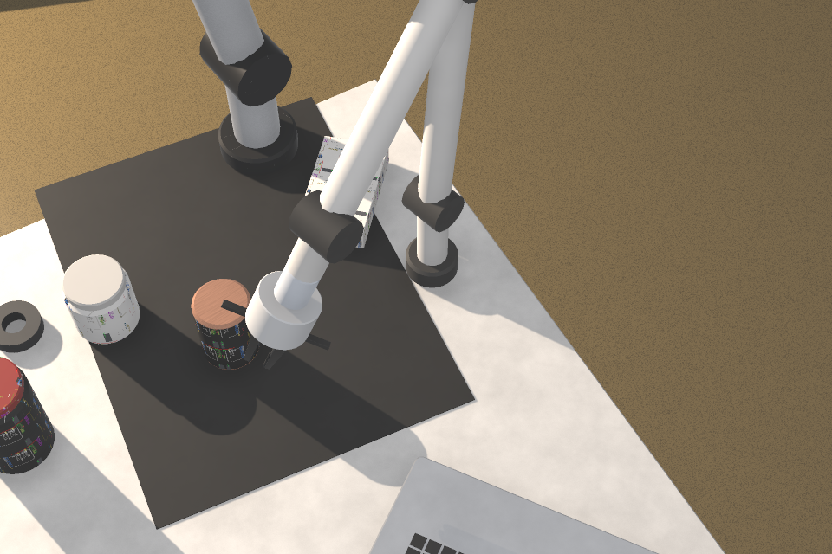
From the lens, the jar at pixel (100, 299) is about 1.57 m away.
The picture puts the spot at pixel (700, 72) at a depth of 2.88 m.
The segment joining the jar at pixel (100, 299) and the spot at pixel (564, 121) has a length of 1.47 m.
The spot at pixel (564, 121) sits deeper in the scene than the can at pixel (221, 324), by 1.26 m.
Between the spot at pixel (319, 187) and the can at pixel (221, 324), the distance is 0.30 m.
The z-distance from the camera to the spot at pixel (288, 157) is 1.80 m.
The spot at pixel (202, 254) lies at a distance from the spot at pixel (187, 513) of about 0.38 m.
